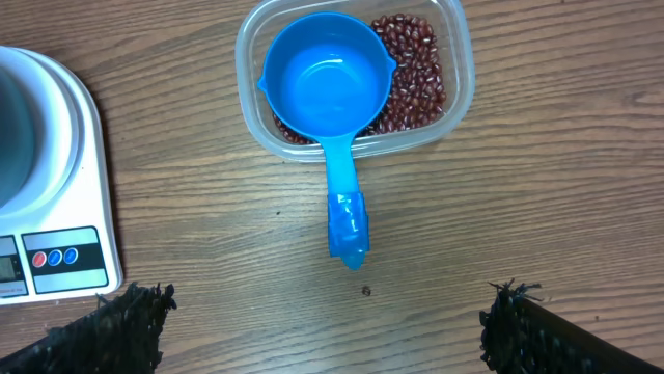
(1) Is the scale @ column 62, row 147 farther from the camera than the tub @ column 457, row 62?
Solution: yes
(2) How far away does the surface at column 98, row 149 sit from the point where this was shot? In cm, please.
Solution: 29 centimeters
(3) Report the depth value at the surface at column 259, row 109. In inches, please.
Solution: 9 inches
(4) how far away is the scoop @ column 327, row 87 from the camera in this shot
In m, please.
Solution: 0.27 meters
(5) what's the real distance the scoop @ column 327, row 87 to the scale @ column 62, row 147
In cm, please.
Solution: 22 centimeters
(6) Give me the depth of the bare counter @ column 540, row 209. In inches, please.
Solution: 12 inches
